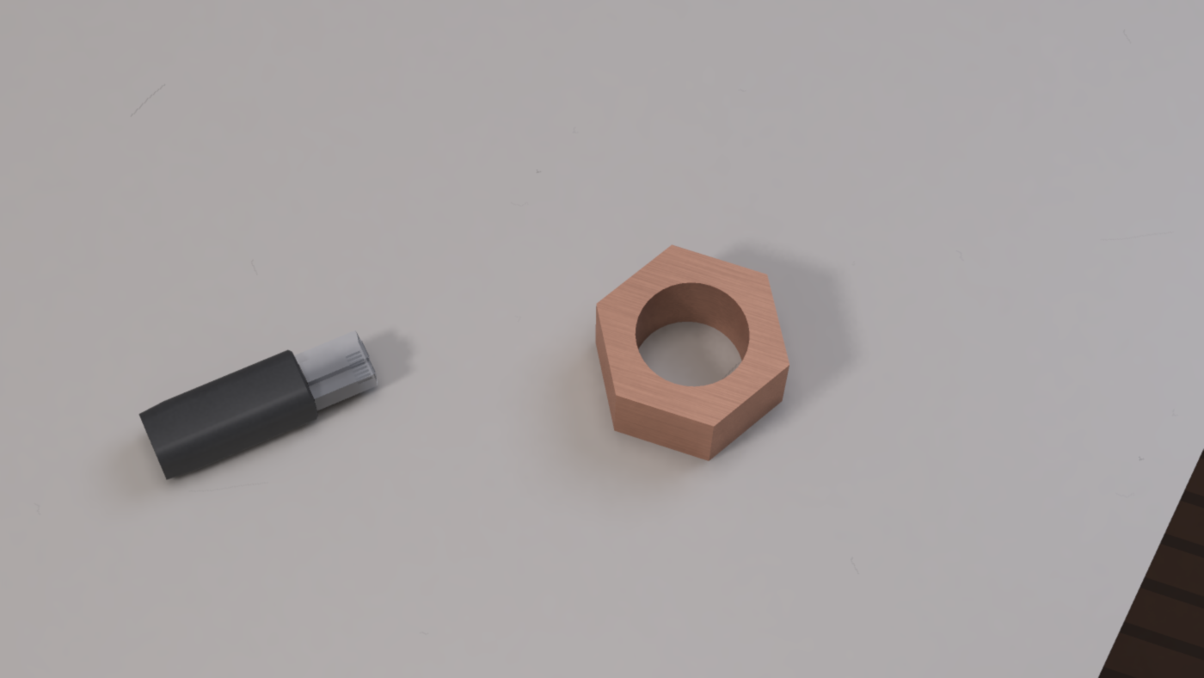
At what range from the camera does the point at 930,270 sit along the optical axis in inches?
22.12

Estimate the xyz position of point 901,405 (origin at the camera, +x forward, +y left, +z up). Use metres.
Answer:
(0.548, -0.067, -0.015)

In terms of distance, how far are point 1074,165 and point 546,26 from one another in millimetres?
130

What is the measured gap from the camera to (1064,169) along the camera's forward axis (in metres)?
0.573

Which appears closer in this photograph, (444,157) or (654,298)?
(654,298)

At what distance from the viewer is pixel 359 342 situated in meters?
0.539

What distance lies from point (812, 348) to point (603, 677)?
91mm

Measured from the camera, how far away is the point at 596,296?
0.558 m

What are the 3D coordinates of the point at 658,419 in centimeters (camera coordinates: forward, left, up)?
(53.0, -1.2, -1.7)

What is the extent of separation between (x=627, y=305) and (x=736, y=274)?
2.5 cm

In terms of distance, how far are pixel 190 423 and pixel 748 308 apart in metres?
0.124

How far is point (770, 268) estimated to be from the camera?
562mm

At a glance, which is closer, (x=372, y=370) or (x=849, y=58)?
(x=372, y=370)

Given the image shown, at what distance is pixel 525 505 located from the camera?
0.537m

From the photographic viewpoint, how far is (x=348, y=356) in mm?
537

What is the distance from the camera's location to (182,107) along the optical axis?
577mm

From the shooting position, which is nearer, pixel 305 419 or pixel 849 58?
pixel 305 419
